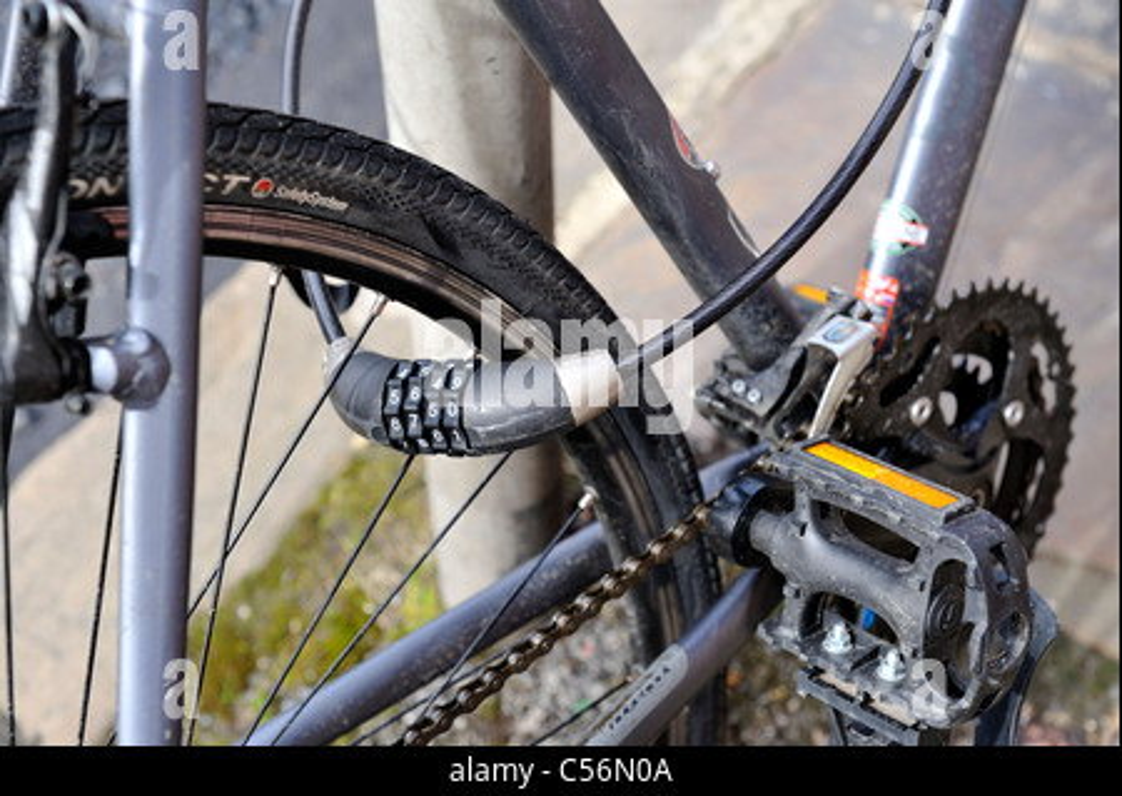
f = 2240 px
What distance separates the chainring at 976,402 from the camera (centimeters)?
102.1
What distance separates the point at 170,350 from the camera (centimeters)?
70.8
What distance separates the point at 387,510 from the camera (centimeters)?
132.2
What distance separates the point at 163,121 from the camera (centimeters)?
70.1
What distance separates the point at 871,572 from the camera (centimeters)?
88.6
